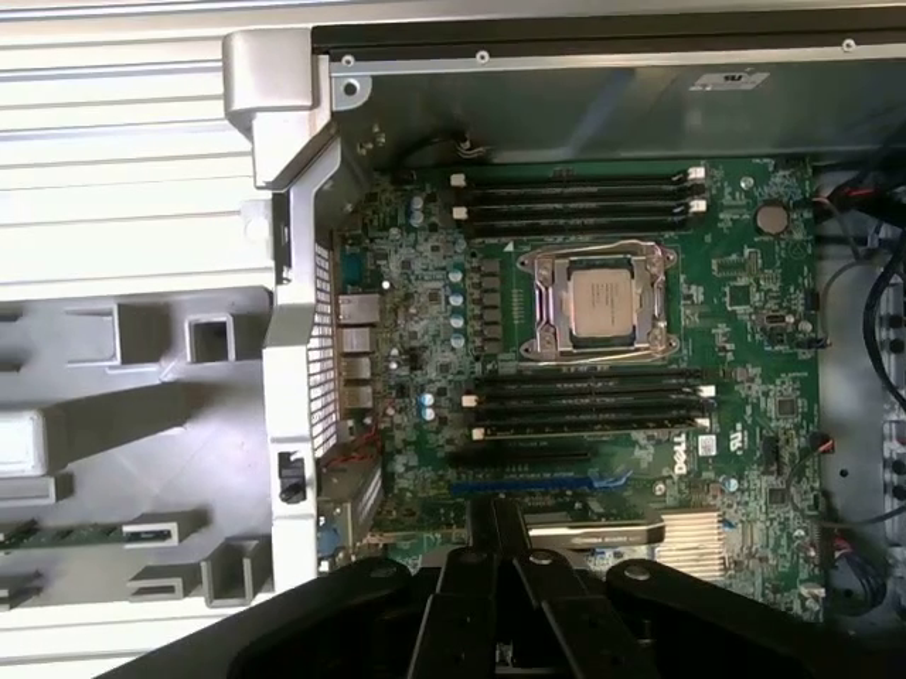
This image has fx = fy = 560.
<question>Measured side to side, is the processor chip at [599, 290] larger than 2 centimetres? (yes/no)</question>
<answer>yes</answer>
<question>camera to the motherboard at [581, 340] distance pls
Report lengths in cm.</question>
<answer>about 35.2 centimetres</answer>
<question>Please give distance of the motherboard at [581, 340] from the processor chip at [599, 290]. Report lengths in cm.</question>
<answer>about 3.3 centimetres</answer>
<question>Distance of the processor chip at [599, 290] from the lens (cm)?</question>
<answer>about 35.0 centimetres</answer>
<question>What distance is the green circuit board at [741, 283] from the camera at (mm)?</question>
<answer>about 355 millimetres</answer>
